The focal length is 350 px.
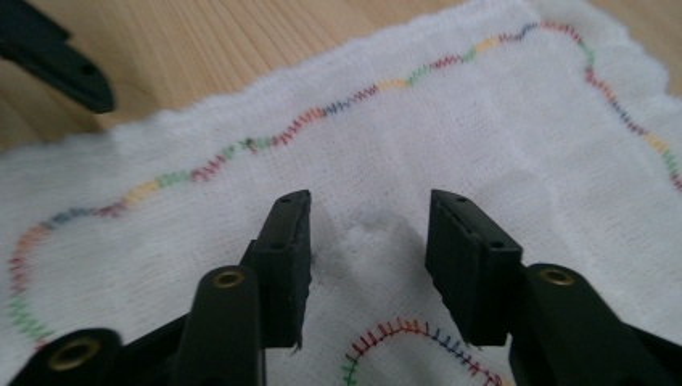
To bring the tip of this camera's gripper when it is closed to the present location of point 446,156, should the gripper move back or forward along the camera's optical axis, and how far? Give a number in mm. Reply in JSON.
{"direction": "forward", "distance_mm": 22}

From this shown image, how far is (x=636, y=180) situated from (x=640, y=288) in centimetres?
4.5

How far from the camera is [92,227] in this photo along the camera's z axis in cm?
11.0

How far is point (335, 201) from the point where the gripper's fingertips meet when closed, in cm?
1.6

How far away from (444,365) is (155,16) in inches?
6.70

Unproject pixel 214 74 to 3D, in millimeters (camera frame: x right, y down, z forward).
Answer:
(-49, -47, 136)

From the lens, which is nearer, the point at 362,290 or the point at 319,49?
the point at 362,290

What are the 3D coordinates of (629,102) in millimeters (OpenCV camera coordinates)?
(131, -42, 157)

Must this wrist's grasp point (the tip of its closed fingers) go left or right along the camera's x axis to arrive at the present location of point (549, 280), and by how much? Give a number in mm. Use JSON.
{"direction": "right", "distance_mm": 29}

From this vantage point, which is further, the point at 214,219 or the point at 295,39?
the point at 295,39

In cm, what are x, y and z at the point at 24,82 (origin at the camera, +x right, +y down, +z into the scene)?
(-11.4, -4.0, 12.5)

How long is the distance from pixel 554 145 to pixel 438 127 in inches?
1.95

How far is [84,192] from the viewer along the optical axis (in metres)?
0.113

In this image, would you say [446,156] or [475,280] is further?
[446,156]

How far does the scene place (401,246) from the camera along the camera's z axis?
0.119 metres

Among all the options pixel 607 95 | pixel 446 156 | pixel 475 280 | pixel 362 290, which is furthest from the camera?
pixel 607 95

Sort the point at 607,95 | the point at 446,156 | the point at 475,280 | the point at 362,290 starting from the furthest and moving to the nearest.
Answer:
the point at 607,95, the point at 446,156, the point at 362,290, the point at 475,280

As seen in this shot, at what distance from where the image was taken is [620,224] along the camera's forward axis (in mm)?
133

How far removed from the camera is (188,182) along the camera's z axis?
11.9cm

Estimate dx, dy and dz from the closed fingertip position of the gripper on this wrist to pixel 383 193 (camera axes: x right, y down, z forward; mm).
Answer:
(7, -8, 14)

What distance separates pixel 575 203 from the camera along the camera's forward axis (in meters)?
0.134

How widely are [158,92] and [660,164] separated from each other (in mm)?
205

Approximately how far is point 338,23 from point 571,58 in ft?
0.362

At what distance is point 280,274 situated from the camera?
0.225ft

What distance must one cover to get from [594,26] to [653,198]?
0.300 feet

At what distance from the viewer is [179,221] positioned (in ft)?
0.373

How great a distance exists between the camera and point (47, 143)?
0.118 meters
